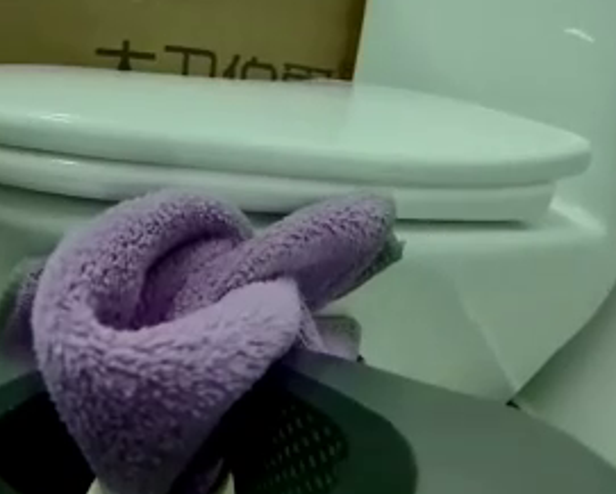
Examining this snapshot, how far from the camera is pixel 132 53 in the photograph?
0.351 m

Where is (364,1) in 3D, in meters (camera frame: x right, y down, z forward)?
(0.112, -0.355, 0.457)

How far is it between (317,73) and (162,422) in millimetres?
511

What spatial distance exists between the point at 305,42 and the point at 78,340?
1.653ft

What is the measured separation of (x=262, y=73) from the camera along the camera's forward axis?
0.445 m

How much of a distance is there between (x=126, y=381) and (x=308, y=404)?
3.7 cm

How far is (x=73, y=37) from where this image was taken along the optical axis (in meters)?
0.304

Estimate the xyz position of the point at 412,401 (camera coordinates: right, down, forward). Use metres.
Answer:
(0.021, 0.030, 0.070)

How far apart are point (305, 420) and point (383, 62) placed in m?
0.440

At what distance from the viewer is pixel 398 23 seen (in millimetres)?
378

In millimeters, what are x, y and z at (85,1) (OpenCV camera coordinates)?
(-255, -303, 288)

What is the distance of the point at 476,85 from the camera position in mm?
308

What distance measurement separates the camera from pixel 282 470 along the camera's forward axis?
3.31 inches

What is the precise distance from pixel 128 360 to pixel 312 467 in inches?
1.83

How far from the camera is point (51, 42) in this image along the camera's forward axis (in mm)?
292

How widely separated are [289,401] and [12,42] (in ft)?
1.614

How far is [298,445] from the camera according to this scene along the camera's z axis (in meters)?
0.078

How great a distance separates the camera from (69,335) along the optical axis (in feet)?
0.179
